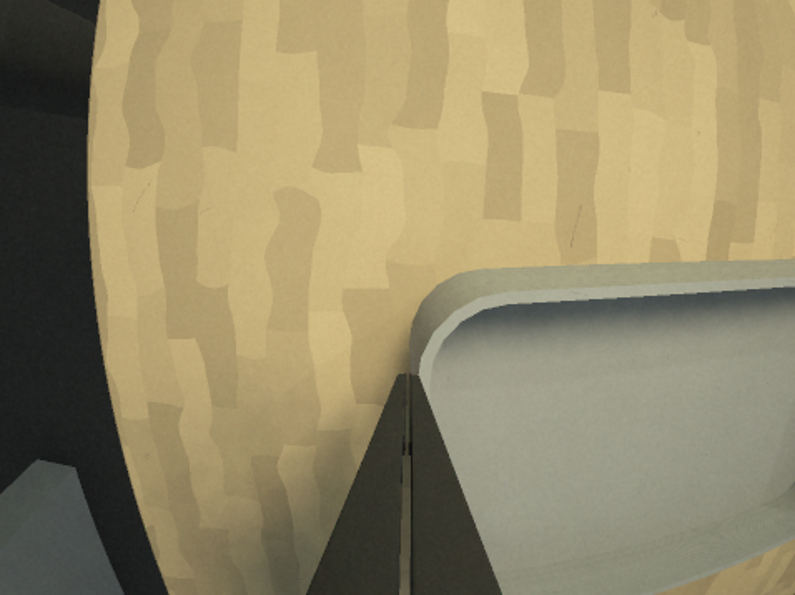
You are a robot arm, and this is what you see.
What's the remaining forward stroke to the tray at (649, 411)?
a: 41 mm b: 80 mm
Answer: a
What's the remaining forward stroke to the surface at (456, 386)?
a: 134 mm b: 58 mm c: 89 mm d: 39 mm
Answer: d
What's the remaining forward stroke to the surface at (240, 414)?
a: 32 mm b: 52 mm c: 19 mm
Answer: a
What's the remaining forward stroke to the surface at (780, 333)?
a: 27 mm b: 112 mm c: 230 mm d: 55 mm
Answer: d
What's the planar correction from the current tool axis to the tray?
a: 116 mm to the left and 54 mm down b: 116 mm to the right and 54 mm down c: 116 mm to the left and 54 mm up d: 116 mm to the right and 54 mm up
Answer: b
How far should the hand move laterally to line up with the surface at (456, 386)?
Answer: 20 mm to the right
Operator question: is the surface at (240, 414) on the right of the gripper?
a: No b: Yes
Answer: a
